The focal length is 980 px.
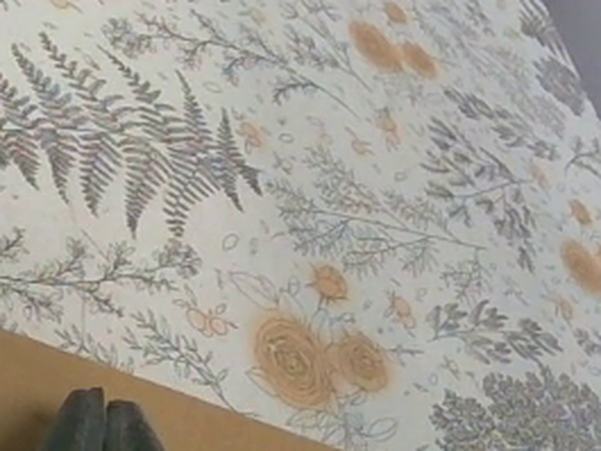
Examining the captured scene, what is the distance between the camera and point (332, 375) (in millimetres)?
411

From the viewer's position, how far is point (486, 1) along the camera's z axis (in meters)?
0.766

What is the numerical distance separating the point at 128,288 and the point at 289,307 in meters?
0.083

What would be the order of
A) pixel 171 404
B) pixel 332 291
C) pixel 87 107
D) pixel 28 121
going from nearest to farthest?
pixel 171 404 → pixel 28 121 → pixel 87 107 → pixel 332 291

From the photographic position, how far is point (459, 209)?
56.1 cm

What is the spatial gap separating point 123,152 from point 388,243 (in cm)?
15.4

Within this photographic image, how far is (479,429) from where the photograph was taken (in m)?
0.457

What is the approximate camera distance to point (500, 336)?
0.514 m

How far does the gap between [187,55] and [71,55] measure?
7.2 centimetres

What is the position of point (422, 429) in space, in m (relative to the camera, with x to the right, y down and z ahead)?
(0.051, 0.088, 0.430)

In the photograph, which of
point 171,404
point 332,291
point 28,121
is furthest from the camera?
point 332,291

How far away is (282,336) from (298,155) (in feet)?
0.378

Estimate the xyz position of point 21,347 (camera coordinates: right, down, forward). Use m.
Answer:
(-0.042, 0.019, 0.143)

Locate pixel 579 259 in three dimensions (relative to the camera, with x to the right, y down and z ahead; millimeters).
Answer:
(163, 22, 623)

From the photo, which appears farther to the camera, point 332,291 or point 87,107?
point 332,291

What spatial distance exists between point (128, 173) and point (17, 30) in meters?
0.076

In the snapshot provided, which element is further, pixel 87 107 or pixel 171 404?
pixel 87 107

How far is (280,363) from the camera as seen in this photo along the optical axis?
393mm

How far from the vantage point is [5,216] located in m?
0.339

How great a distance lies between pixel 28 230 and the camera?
0.343 m

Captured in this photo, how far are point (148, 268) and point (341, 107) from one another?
0.653ft

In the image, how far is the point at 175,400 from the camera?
0.163 metres
